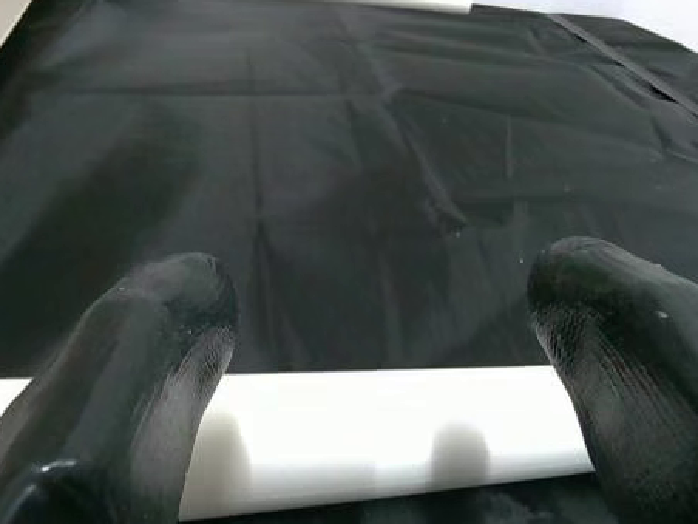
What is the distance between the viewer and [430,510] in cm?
18.3

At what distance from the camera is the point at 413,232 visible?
11.90 inches

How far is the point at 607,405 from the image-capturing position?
80mm

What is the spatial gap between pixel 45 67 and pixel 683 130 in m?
0.462

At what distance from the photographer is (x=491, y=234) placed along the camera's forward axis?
31.3 cm

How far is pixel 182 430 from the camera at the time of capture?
77mm

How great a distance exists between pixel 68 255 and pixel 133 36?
27.3cm

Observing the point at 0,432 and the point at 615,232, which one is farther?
the point at 615,232

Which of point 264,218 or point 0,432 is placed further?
point 264,218

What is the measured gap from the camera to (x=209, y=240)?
0.271m

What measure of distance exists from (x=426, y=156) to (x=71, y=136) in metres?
0.199

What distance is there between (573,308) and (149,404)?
59mm

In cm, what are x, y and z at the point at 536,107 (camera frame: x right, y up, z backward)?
(14.2, 11.7, -46.8)

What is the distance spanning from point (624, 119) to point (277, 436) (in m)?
0.421

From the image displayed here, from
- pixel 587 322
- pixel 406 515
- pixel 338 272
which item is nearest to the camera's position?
pixel 587 322

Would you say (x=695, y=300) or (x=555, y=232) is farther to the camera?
(x=555, y=232)

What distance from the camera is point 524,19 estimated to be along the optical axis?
0.668m

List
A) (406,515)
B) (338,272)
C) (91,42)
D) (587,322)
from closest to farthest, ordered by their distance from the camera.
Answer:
(587,322) < (406,515) < (338,272) < (91,42)

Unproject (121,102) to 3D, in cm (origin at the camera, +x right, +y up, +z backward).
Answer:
(-13.6, 9.5, -36.6)

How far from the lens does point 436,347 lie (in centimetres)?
24.0

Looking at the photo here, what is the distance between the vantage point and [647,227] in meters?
0.349

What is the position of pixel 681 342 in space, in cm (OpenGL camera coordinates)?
(3.6, -0.9, -6.9)

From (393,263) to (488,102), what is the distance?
23.4cm
